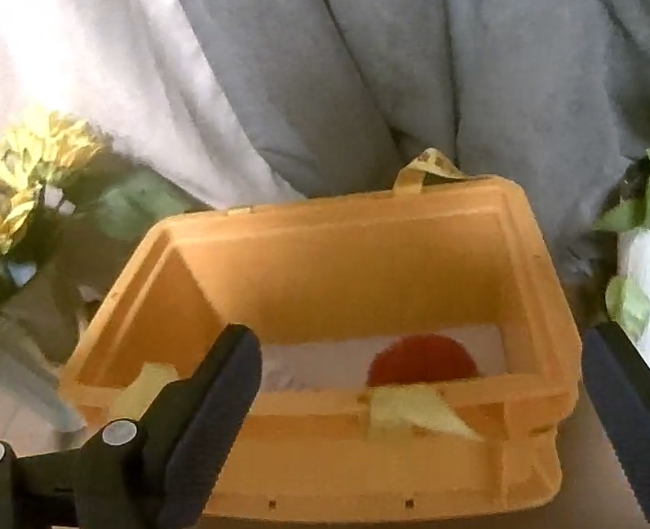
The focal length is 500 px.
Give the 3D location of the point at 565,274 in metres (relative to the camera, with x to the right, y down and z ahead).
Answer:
(0.226, 0.014, 0.439)

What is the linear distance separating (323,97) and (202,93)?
13.8cm

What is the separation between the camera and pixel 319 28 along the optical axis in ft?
1.044

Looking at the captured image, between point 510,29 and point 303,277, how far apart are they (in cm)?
24.1

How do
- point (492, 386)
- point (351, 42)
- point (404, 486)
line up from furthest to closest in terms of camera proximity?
point (351, 42) → point (404, 486) → point (492, 386)

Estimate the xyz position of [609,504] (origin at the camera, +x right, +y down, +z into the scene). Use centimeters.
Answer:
(17.8, 16.9, 27.0)

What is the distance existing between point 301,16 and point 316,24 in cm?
1.2

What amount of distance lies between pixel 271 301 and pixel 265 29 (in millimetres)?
218

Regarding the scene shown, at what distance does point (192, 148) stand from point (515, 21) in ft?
0.923

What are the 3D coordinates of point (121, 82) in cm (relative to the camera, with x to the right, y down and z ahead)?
(-17.1, -13.8, 36.7)

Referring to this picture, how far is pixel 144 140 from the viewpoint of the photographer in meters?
0.401

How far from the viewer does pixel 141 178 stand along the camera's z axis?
1.362ft

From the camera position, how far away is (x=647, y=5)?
0.944ft

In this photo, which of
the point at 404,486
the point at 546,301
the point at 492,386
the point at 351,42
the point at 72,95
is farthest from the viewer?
the point at 72,95

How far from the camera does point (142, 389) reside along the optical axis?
0.251 meters

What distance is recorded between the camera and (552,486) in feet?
0.908

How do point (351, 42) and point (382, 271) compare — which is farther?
point (382, 271)

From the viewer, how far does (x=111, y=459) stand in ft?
0.241

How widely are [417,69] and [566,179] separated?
14.4 centimetres

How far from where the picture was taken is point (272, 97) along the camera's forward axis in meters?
0.380

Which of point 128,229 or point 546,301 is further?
point 128,229

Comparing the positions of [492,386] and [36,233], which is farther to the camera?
[36,233]

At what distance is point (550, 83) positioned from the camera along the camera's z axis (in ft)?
0.963
